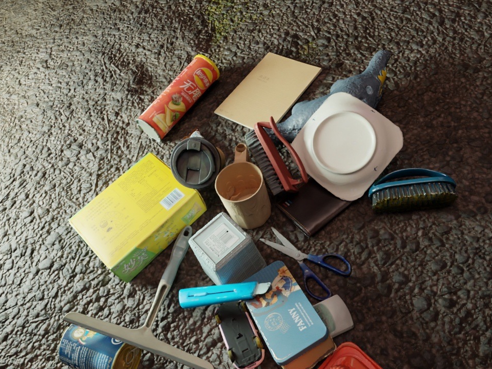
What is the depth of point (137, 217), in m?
0.860
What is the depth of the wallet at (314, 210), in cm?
85.6
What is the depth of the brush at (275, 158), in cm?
85.4
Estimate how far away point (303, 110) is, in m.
0.876
